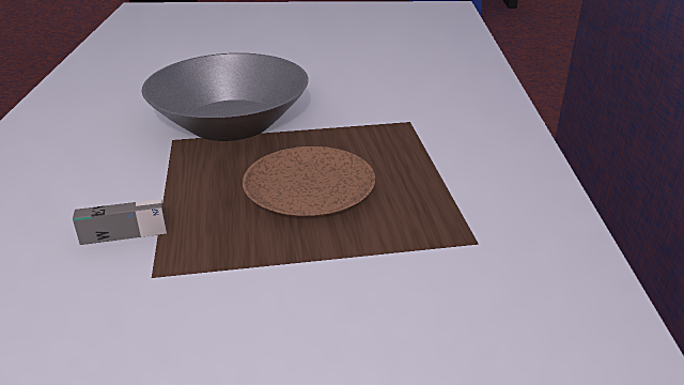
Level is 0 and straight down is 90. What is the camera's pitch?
33 deg
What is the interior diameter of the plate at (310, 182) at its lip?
13.1cm
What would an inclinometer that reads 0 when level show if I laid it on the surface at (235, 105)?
1 deg
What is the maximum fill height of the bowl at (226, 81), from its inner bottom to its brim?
4.8cm
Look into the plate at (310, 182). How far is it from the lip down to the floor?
1.0cm
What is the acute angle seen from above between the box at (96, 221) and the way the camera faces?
78 deg
